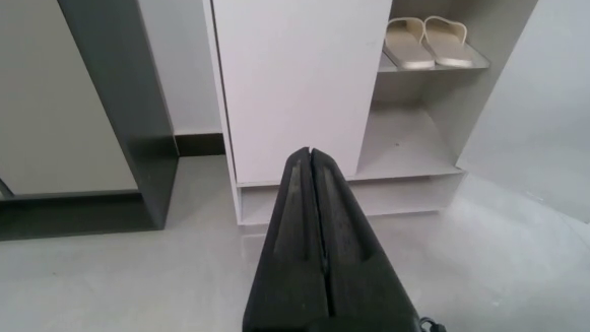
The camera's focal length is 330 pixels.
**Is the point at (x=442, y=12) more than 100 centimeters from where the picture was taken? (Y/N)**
N

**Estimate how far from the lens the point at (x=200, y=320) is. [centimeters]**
Maybe 55.0 centimeters.

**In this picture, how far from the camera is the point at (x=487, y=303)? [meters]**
Roughly 0.598 meters.

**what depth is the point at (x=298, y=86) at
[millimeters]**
Looks like 485 millimeters.

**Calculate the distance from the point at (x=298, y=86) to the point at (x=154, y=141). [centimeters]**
My estimate is 35.0 centimeters.

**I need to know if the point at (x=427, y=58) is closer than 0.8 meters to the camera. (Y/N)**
Y

